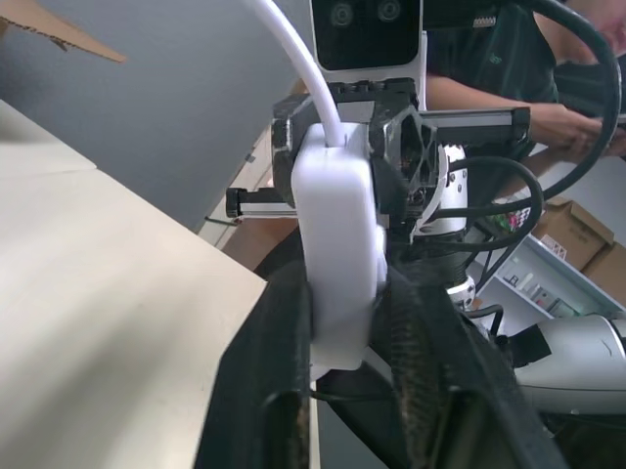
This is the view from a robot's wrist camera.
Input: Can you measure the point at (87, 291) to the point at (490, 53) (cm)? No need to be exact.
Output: Roughly 88 centimetres in a straight line.
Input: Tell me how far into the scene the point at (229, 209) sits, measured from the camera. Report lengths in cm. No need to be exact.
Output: Roughly 17 centimetres.
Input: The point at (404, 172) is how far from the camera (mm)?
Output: 91 millimetres from the camera.
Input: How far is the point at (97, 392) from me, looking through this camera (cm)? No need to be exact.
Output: I'd say 25 centimetres.
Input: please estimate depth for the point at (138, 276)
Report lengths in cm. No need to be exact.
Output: Somewhere near 40 centimetres.
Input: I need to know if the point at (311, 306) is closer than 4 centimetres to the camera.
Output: No.
